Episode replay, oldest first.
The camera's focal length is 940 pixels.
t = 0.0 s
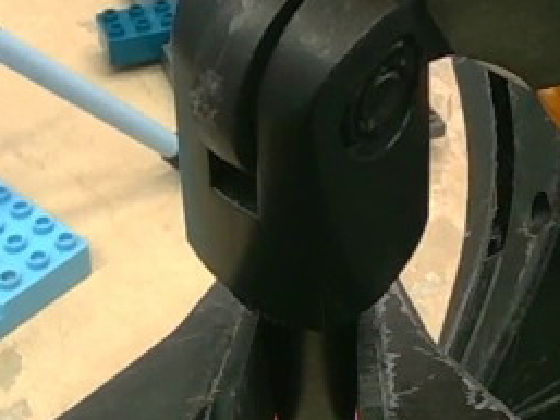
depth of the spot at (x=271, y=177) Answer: About 9.0 centimeters.
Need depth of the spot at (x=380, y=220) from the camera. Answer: About 9.7 centimeters.
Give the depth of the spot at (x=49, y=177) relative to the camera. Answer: About 50.8 centimeters.
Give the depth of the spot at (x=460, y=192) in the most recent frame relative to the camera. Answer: About 51.2 centimeters.
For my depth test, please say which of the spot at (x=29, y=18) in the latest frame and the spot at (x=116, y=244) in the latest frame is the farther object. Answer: The spot at (x=29, y=18) in the latest frame.
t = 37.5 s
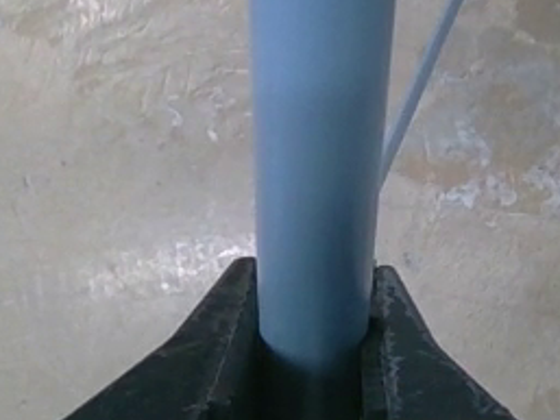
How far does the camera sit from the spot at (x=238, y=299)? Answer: About 12.3 centimeters.
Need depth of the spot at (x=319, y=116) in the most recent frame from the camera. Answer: About 8.3 centimeters.
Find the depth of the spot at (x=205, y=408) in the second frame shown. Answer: About 8.9 centimeters.
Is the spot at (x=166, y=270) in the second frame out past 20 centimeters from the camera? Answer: Yes.
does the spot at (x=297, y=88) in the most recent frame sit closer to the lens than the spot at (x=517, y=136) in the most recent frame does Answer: Yes.
